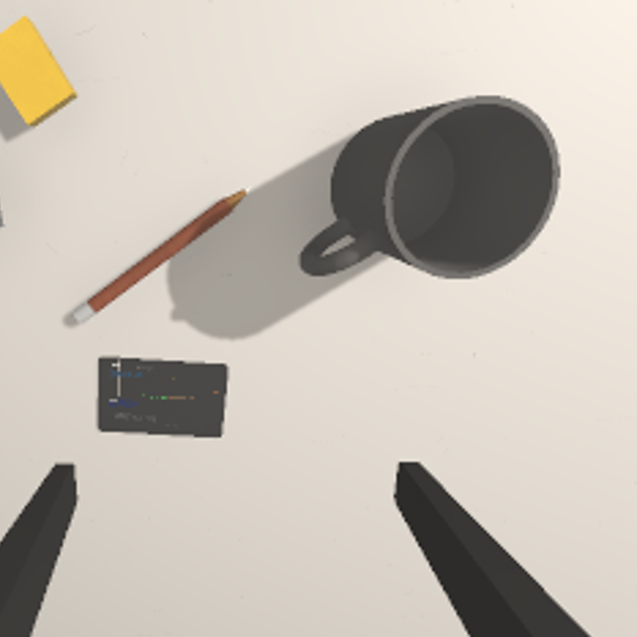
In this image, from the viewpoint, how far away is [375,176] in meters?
0.28

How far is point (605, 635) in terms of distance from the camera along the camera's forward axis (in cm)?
50.2

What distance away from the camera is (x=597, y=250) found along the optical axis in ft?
1.34

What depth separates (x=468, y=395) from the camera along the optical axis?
0.42 m

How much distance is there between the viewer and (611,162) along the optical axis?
39.7cm
